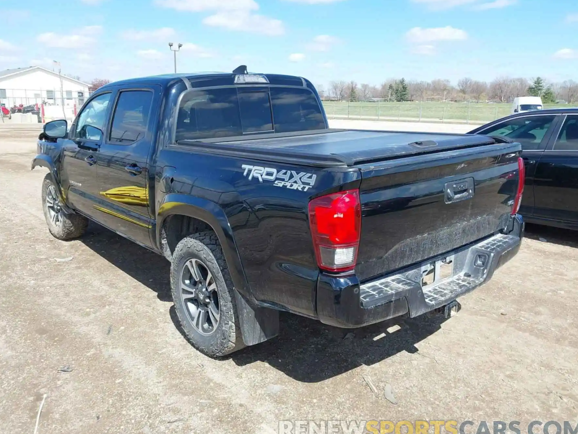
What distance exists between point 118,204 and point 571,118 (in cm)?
538

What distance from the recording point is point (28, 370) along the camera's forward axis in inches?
130

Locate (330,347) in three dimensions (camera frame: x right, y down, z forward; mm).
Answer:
(310, 977, 3637)

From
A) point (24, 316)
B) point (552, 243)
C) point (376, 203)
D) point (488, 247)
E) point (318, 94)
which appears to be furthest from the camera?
point (552, 243)

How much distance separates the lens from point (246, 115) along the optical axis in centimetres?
428

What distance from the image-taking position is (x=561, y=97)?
7400 centimetres

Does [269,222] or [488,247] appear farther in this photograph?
[488,247]

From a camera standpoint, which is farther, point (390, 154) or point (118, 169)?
point (118, 169)

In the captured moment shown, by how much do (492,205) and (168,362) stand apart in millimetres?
2541

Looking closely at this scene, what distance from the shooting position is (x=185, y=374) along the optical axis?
3.27m

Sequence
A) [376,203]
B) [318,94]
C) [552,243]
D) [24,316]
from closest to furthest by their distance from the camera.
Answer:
[376,203]
[24,316]
[318,94]
[552,243]

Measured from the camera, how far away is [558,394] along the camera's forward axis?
3.06 metres

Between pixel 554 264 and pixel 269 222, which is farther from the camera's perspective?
pixel 554 264

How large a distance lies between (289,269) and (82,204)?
11.1 ft

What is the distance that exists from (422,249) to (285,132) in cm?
208

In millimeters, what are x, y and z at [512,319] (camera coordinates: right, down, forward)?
(1878, 857, 4071)

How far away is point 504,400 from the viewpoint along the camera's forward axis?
118 inches

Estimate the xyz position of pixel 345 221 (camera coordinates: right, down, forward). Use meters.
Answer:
(0.29, 0.02, 2.46)

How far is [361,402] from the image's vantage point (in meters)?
2.99

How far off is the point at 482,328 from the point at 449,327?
0.25m

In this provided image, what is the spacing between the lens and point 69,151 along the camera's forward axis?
17.2 ft

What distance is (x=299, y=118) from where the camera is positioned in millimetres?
4804

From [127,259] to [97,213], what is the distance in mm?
895
